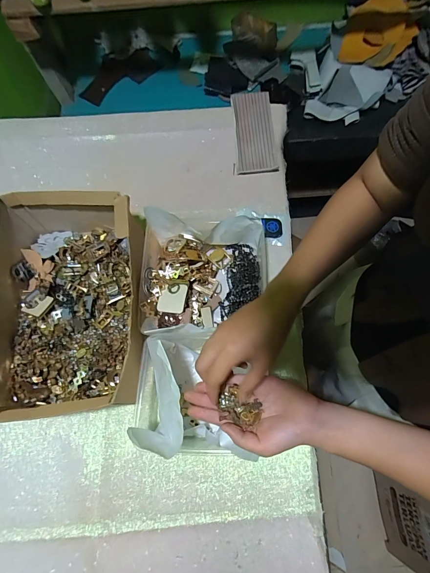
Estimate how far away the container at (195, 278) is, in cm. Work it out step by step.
Endpoints: (145, 208), (145, 334)
Real span ≈ 21.4 cm
Apparent span = 334 - 208 = 126 px
Focal length ≈ 300 px
Depth = focal length · real span / apparent span = 300 · 21.4 / 126 = 51.0 cm
